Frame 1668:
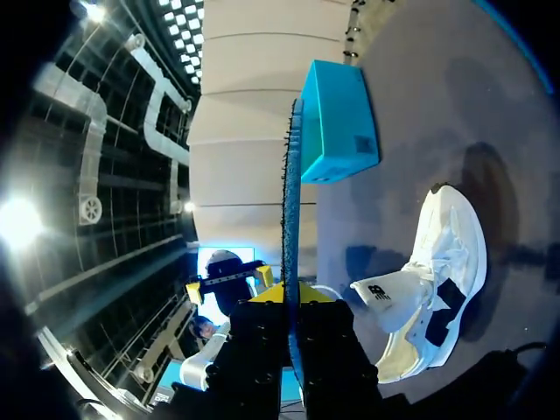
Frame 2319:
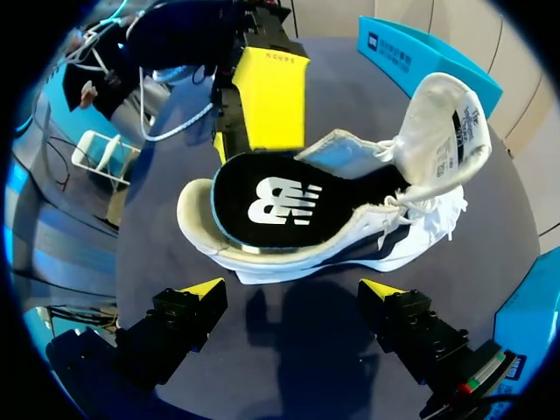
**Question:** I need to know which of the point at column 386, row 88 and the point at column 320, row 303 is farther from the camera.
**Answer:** The point at column 386, row 88 is farther.

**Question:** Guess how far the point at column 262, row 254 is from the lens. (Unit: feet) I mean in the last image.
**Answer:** Depth: 0.4 feet.

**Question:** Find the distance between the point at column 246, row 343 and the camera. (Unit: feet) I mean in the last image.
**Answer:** The camera is 0.5 feet from the point at column 246, row 343.

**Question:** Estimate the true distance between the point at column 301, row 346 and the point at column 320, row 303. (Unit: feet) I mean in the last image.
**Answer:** The distance is about 0.2 feet.

